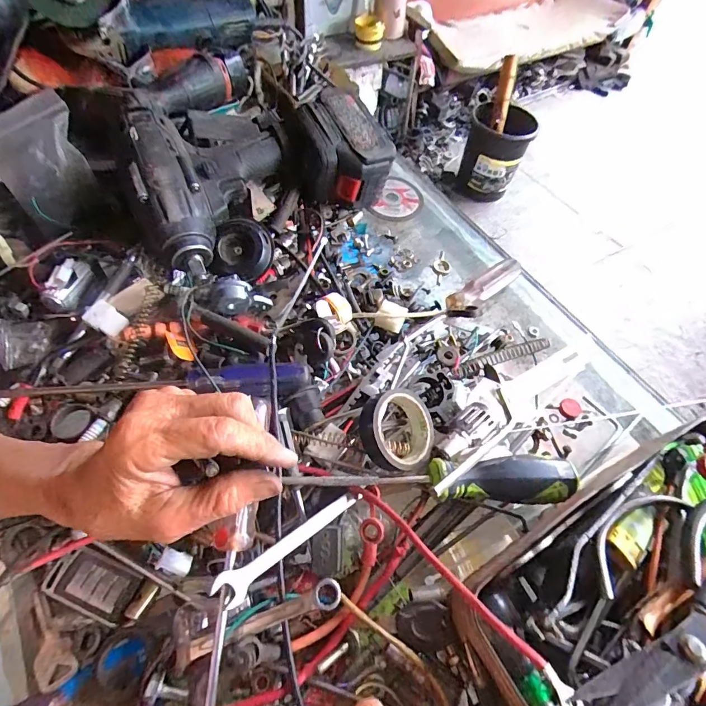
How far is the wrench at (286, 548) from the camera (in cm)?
26.0
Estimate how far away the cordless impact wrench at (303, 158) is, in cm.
42.1
